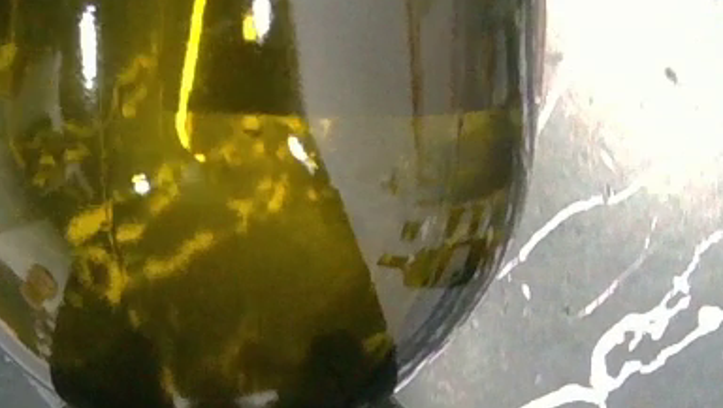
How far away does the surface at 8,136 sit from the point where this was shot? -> I'd estimate 8.0cm.
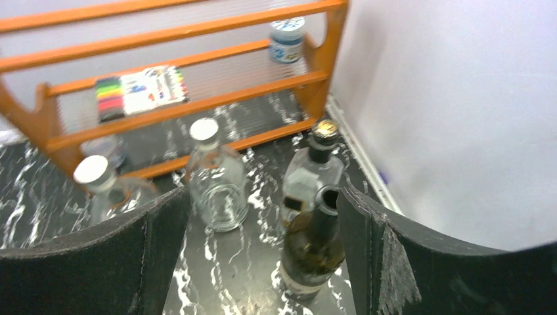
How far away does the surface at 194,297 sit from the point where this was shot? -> I'd estimate 45.4cm.
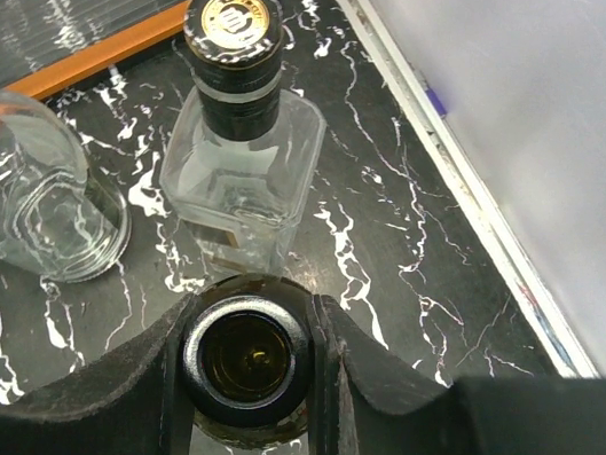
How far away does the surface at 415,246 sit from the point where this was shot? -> I'd estimate 42.0cm.
